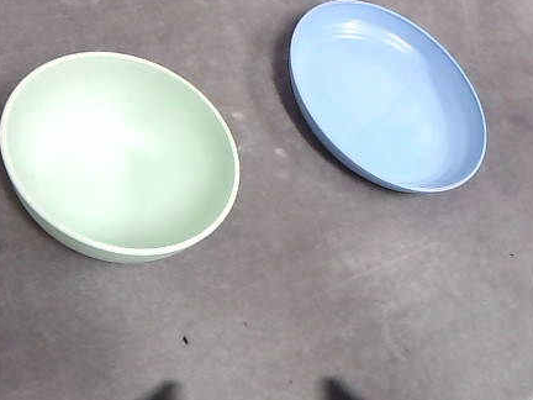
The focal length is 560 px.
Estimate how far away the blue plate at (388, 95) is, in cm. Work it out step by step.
Real size ~ 20.0 cm
Opposite edges: (302, 15), (468, 181)
Size in the image = sqrt((468 - 302)**2 + (181 - 15)**2) = 235 px
Depth = focal length * real size / size in the image = 560 * 20.0 / 235 = 47.7 cm
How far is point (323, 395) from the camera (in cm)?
36.8
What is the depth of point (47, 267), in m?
0.334
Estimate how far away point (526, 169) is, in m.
0.560
